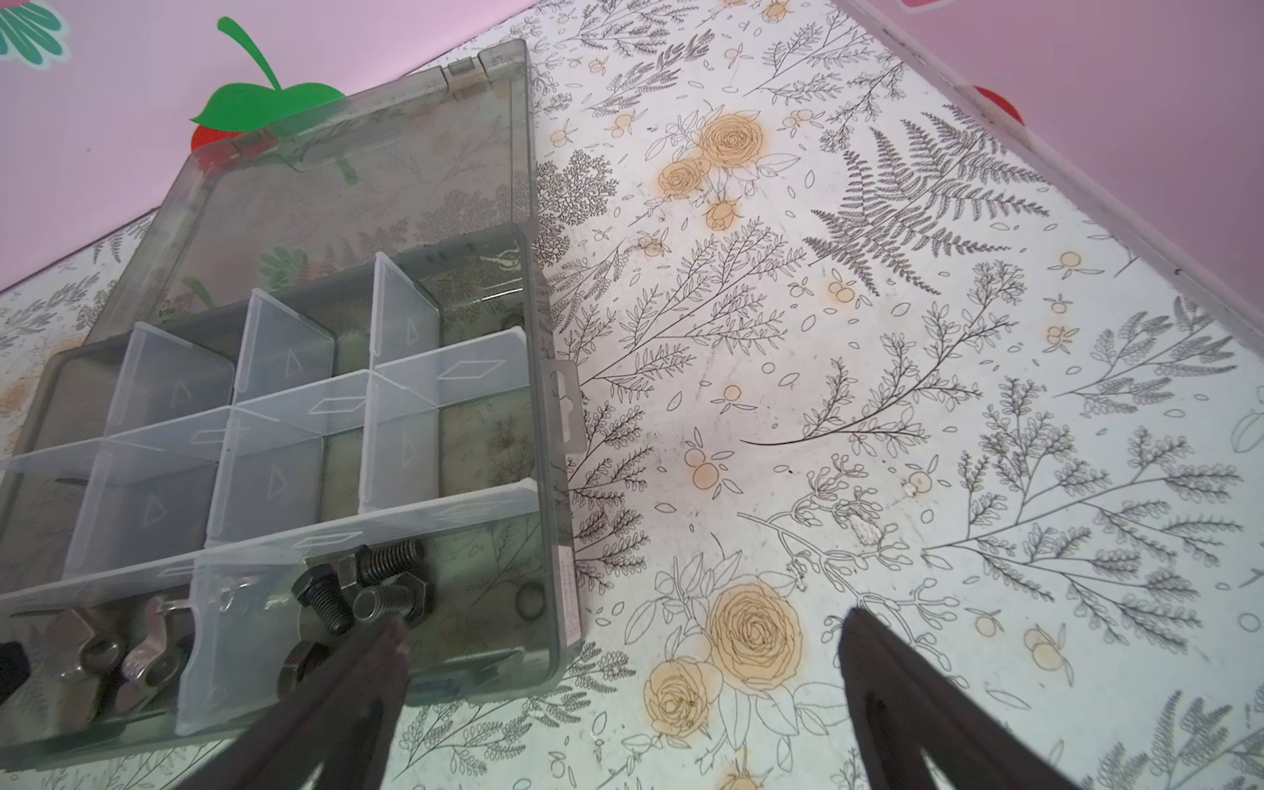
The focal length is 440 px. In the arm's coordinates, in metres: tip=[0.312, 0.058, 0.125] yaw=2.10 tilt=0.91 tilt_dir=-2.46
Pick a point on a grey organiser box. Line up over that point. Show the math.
Grey organiser box: pixel (305, 399)
Going straight down, the gripper lands at: (677, 622)
Error right in the picture ≈ -0.174 m
Error up in the picture ≈ 0.091 m
Picture right, in the arm's axes = (cos(yaw), sin(yaw)) = (cos(2.10), sin(2.10)) = (-0.505, 0.863)
Picture up, in the arm's axes = (-sin(yaw), cos(yaw)) = (-0.863, -0.505)
Move = error right × picture right + error up × picture up = -0.174 × (-0.505, 0.863) + 0.091 × (-0.863, -0.505) = (0.009, -0.196) m
Target = tip + move = (0.312, 0.058) + (0.009, -0.196) = (0.321, -0.138) m
Length of the move = √(0.009² + (-0.196)²) = 0.196 m
Lined up already (within 0.02 m)? 0.196 ≥ 0.02, so no
